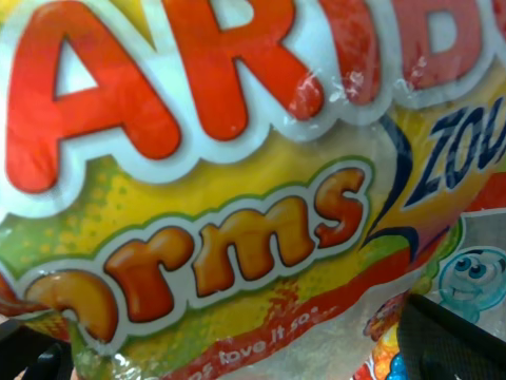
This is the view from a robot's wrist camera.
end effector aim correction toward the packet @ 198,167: Left by 0.4 cm, up by 5.5 cm.
